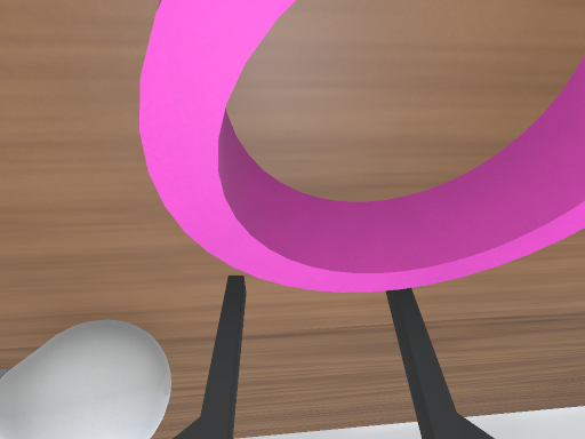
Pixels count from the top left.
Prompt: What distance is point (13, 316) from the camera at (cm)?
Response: Around 14.8 centimeters.

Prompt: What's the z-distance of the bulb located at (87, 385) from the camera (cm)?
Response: Around 12.3 centimeters.

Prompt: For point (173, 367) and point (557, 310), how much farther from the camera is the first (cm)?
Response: Around 3.1 centimeters.

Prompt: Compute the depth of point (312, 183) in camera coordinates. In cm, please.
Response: Around 10.0 centimeters.

